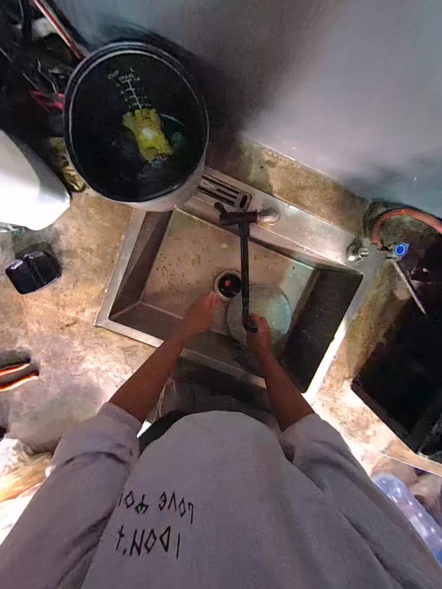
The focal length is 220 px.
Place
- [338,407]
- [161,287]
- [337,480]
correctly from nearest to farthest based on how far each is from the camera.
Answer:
[337,480] < [338,407] < [161,287]

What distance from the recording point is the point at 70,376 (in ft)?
1.81

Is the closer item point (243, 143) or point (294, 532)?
point (294, 532)

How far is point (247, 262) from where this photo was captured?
496mm

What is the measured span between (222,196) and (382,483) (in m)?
2.04

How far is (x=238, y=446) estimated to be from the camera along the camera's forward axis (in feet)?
1.09

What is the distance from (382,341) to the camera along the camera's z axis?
1.879 feet

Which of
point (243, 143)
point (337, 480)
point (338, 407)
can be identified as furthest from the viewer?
point (338, 407)

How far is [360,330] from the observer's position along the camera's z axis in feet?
1.87

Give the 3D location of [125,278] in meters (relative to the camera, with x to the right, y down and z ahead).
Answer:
(-0.235, -0.042, 0.529)

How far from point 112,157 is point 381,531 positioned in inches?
27.88

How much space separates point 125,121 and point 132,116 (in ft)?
0.06

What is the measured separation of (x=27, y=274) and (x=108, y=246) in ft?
0.59

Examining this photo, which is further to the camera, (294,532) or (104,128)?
(104,128)

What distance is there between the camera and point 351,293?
0.56 m

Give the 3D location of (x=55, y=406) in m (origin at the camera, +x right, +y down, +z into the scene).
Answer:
(-0.425, 0.288, 0.561)

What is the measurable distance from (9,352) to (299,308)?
82.0 centimetres

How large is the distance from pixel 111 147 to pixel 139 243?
7.98 inches

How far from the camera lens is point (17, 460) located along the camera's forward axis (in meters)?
0.56

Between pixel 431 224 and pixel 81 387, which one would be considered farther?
pixel 81 387

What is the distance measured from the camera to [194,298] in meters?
0.74

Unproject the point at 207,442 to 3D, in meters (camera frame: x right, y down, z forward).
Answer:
(-0.019, 0.219, 0.325)

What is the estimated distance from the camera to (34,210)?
1.406 ft
